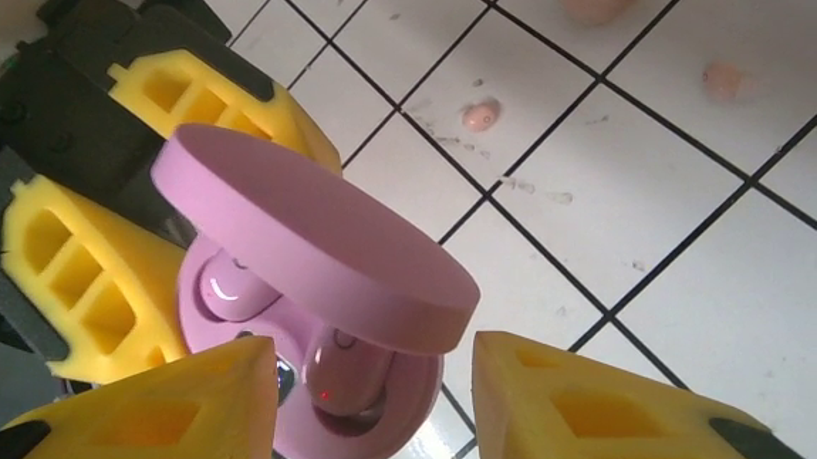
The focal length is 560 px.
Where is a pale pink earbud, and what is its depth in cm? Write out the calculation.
Position in the image: (344, 370)
Edge pixels: (306, 360), (382, 391)
Size in pixels = √((382 - 306)² + (391 - 360)²) = 82 px
True size ≈ 1.4 cm
Distance = focal length · true size / size in pixels = 560 · 1.4 / 82 = 9.6 cm
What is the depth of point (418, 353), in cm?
7.6
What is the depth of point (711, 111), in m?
0.30
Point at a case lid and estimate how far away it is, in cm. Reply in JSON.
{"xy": [316, 236], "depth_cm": 7.6}
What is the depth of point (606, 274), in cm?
30.8
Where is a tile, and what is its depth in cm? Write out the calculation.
Position in the image: (610, 193)
Edge pixels: (553, 254), (670, 134)
Size in pixels = √((670 - 553)² + (254 - 134)²) = 168 px
True size ≈ 9.4 cm
Distance = focal length · true size / size in pixels = 560 · 9.4 / 168 = 31.3 cm
